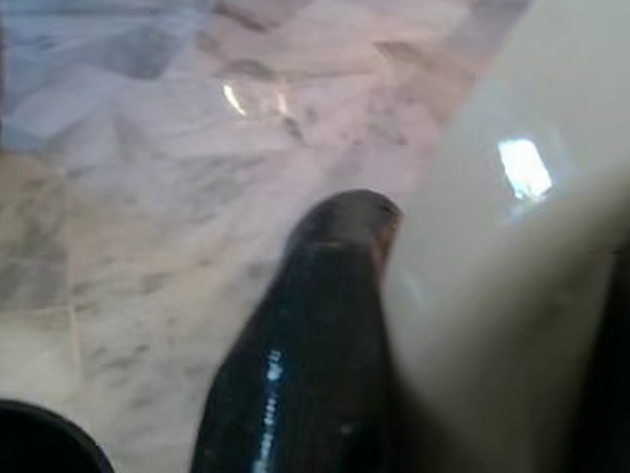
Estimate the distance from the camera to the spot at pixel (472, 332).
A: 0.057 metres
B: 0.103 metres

A: 0.057 metres

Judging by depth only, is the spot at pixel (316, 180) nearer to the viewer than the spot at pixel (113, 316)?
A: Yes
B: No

B: No

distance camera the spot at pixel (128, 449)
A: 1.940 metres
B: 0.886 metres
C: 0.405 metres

B: 0.886 metres

